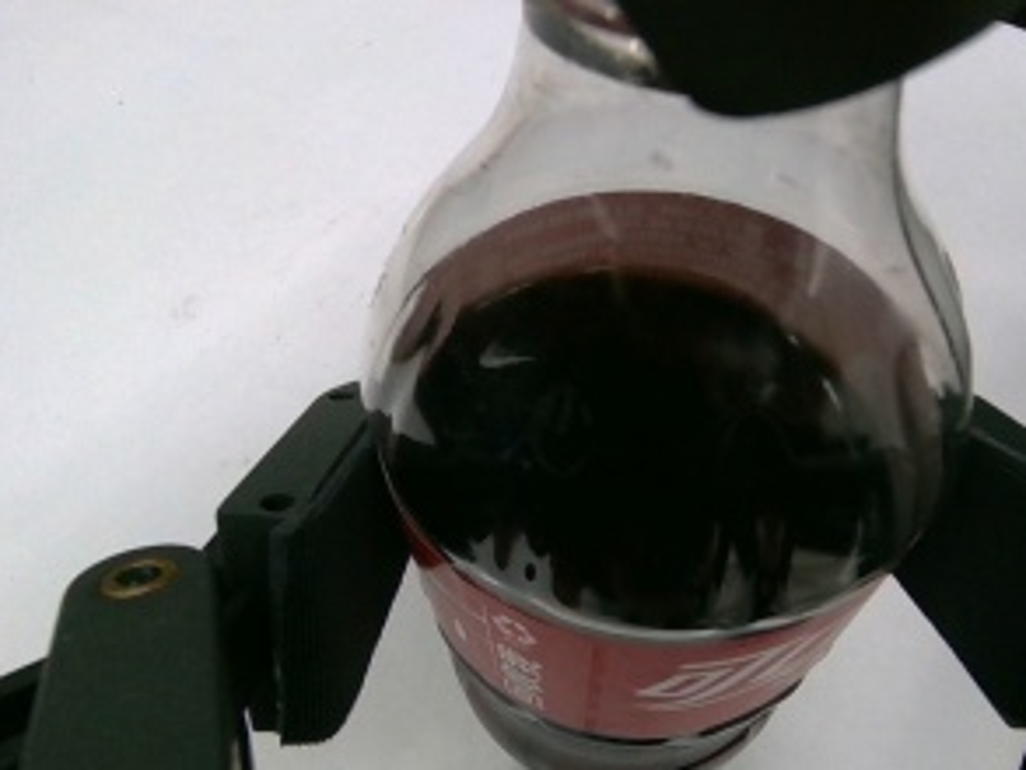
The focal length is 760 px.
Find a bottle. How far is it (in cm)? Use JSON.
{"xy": [667, 383], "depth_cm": 6.6}
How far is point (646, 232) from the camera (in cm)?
6.5
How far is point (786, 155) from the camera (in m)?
0.06
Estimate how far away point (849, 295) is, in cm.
6.7
